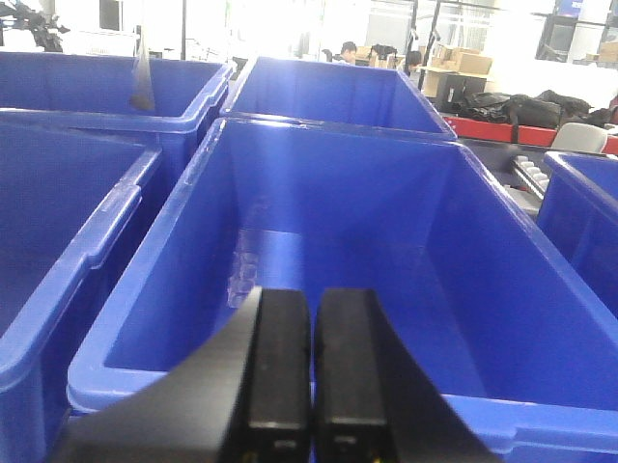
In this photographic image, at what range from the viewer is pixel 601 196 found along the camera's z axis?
54.9cm

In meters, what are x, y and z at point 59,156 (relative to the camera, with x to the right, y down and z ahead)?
(-0.268, -0.061, 0.541)

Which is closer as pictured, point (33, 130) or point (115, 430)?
point (115, 430)

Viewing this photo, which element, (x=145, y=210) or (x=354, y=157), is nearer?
(x=145, y=210)

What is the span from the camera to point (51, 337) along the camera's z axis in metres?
0.31

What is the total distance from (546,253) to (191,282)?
32.6 cm

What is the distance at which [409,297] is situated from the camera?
23.88 inches

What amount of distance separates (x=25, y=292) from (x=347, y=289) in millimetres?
523

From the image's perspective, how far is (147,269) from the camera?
13.31 inches

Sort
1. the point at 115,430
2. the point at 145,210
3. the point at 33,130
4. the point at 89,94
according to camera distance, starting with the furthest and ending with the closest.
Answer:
1. the point at 89,94
2. the point at 33,130
3. the point at 145,210
4. the point at 115,430

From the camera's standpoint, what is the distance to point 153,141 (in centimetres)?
54.9

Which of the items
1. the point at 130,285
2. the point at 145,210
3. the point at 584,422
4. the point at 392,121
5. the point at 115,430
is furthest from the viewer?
the point at 392,121

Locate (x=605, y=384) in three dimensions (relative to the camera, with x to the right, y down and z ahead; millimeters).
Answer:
(213, 120, 332)

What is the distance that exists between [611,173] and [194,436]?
2.537 feet

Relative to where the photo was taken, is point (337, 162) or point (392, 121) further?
point (392, 121)

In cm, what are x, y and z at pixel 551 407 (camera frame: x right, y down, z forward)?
(14.5, 11.2, 27.3)

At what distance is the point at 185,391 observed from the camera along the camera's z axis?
0.241 feet

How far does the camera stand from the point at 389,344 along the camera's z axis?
92 millimetres

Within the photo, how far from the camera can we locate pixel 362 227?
709 mm

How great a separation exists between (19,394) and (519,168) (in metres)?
1.11

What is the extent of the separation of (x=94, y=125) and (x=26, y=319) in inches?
12.16

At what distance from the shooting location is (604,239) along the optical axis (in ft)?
1.75

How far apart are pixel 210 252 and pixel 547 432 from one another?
1.230ft
